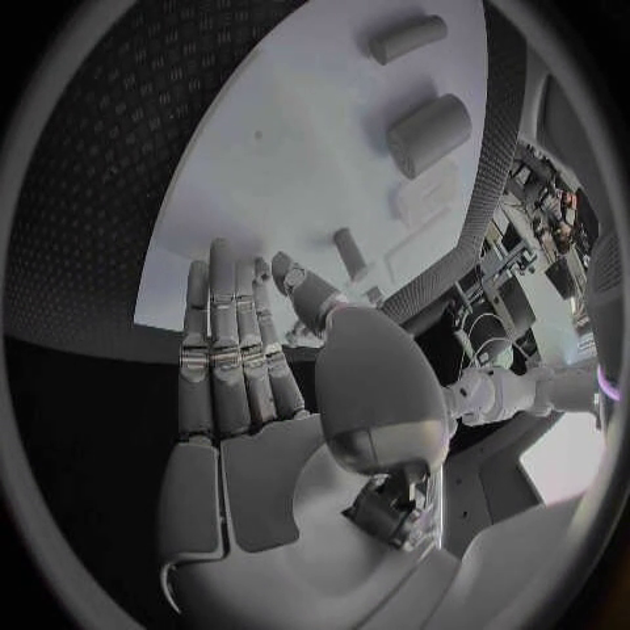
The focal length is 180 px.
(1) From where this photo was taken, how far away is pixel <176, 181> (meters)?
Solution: 0.07 m.
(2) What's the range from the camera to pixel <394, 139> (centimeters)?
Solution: 9 cm.
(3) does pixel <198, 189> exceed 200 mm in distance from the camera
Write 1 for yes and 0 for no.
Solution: 0
